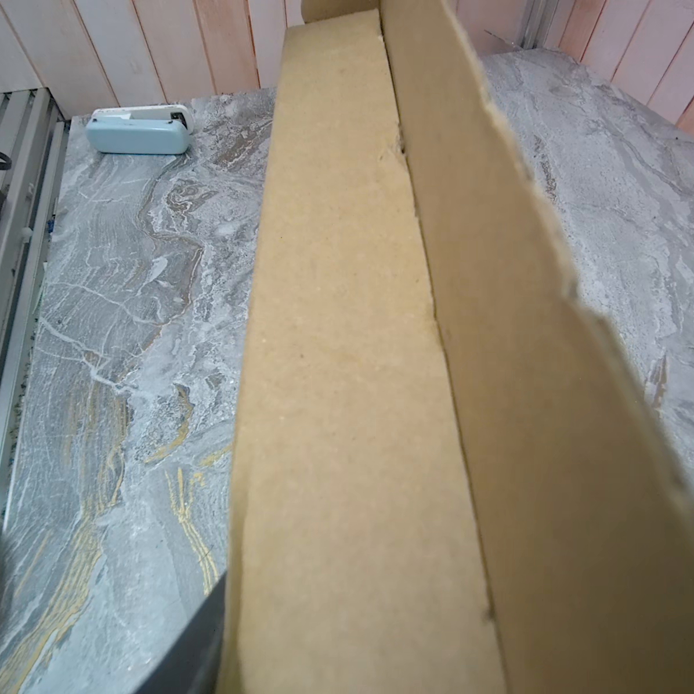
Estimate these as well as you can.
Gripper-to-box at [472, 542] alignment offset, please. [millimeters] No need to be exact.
About 20 mm to the right and 31 mm up.
